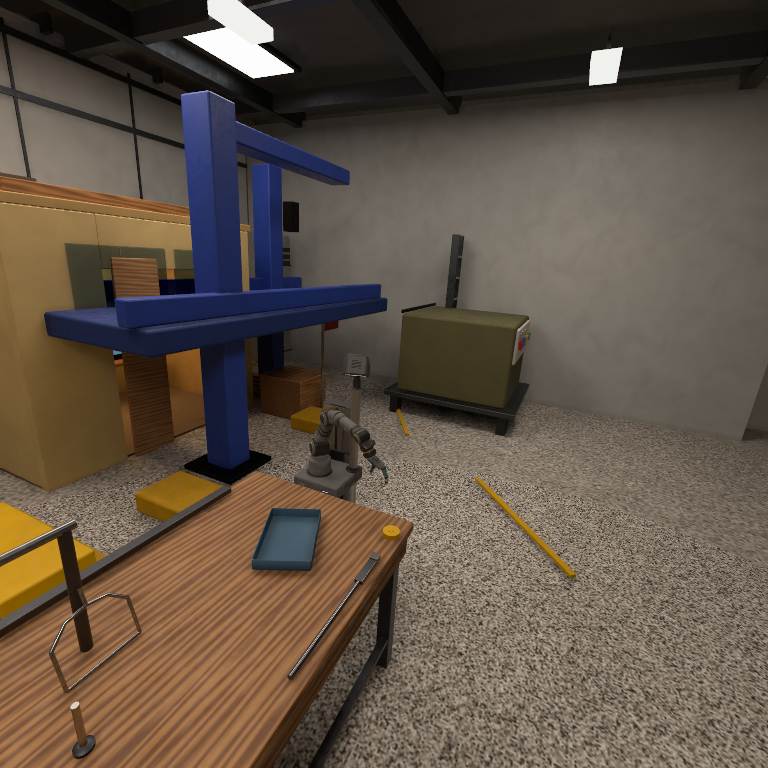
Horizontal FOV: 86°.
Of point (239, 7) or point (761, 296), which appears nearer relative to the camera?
point (239, 7)

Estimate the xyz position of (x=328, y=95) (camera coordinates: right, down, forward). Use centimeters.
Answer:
(-81.8, -425.4, 601.4)

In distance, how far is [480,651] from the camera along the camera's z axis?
90.22 inches

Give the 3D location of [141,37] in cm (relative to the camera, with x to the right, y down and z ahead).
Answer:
(-263.0, -375.8, 442.3)

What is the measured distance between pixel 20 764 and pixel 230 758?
50.1 cm

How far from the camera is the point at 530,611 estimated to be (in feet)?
8.46

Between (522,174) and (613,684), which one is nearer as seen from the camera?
(613,684)

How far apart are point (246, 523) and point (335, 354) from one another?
618.1 centimetres

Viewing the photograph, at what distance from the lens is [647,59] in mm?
4433

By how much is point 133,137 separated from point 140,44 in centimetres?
153.0

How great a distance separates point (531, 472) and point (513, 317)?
236.9cm

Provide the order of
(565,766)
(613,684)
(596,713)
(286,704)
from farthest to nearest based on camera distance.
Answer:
(613,684) > (596,713) > (565,766) > (286,704)

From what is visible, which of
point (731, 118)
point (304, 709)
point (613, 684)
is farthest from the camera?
point (731, 118)

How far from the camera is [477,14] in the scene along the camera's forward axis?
14.114 feet

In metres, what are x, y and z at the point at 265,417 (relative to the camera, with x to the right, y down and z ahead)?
(-1.558, 0.440, 5.361)

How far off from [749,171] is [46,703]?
733.8 cm

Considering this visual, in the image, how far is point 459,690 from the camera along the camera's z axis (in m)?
2.08

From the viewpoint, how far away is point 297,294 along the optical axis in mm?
4329

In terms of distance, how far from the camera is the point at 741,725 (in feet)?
6.54

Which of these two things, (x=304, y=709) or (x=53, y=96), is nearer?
(x=304, y=709)

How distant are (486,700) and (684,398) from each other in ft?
17.66

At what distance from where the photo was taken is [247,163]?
7.78 m

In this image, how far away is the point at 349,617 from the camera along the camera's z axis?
146.1 centimetres
